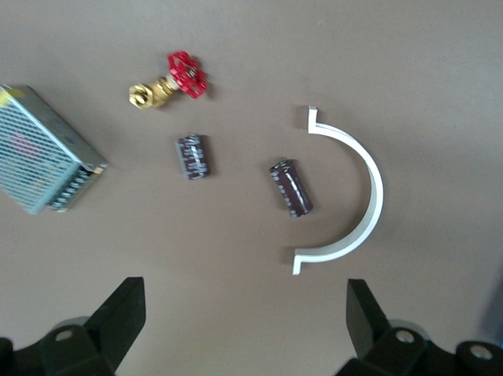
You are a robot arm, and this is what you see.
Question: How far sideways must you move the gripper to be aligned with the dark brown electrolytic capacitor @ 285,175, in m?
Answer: 0.03 meters right

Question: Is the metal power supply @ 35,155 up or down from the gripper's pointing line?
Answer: Up

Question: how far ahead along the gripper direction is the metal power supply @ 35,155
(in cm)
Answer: 23 centimeters

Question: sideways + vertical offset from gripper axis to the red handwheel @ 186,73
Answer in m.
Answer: 0.07 meters left, 0.14 meters up

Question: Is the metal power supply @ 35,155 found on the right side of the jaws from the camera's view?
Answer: No

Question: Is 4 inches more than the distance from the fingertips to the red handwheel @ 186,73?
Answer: No

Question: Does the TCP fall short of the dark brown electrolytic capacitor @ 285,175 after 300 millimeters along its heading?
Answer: No

